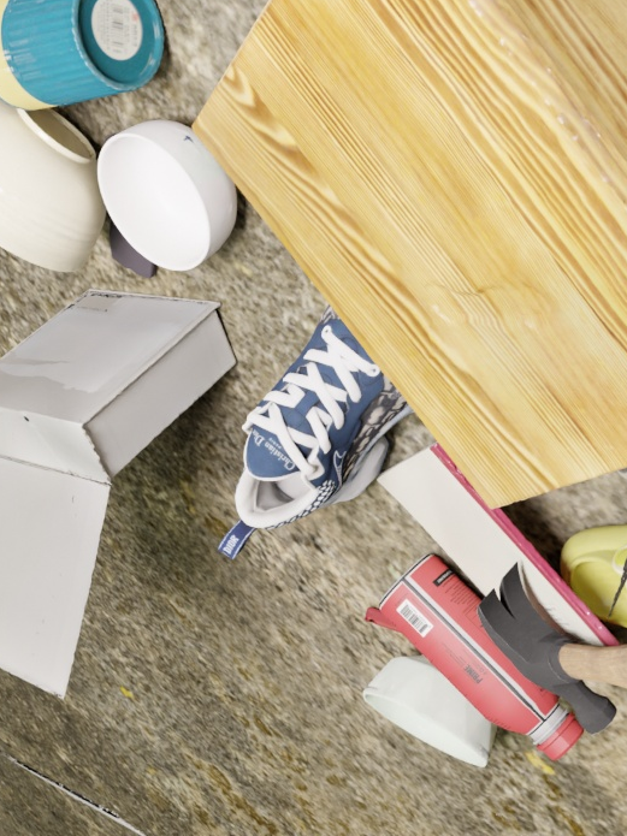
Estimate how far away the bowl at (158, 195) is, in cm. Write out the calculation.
Opposite edges: (113, 135), (207, 258)
Real size across the line of sight ≈ 11.1 cm
Apparent size = √((207 − 113)² + (258 − 135)²) = 155 px
Focal length ≈ 1100 px
Distance = focal length × real size ÷ apparent size = 1100 × 11.1 ÷ 155 = 78.8 cm
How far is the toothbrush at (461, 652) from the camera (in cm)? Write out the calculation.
Opposite edges: (398, 583), (556, 709)
Real size across the line of sight ≈ 16.8 cm
Apparent size = √((556 − 398)² + (709 − 583)²) = 202 px
Distance = focal length × real size ÷ apparent size = 1100 × 16.8 ÷ 202 = 91.5 cm
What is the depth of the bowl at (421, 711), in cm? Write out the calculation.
Opposite edges: (373, 677), (487, 762)
Real size across the line of sight ≈ 11.9 cm
Apparent size = √((487 − 373)² + (762 − 677)²) = 142 px
Distance = focal length × real size ÷ apparent size = 1100 × 11.9 ÷ 142 = 92.2 cm
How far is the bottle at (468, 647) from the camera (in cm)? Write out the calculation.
Opposite edges: (397, 581), (567, 752)
Real size across the line of sight ≈ 18.6 cm
Apparent size = √((567 − 397)² + (752 − 581)²) = 241 px
Distance = focal length × real size ÷ apparent size = 1100 × 18.6 ÷ 241 = 84.9 cm
